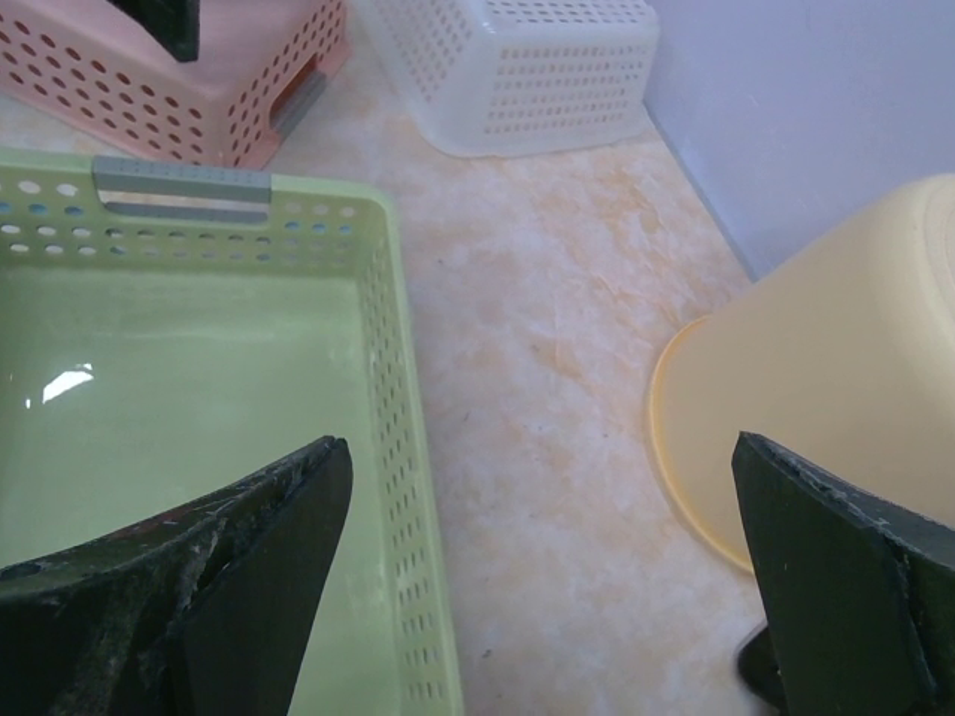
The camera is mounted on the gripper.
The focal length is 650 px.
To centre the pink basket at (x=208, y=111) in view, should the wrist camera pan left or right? left
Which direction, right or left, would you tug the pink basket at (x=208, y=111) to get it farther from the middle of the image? left
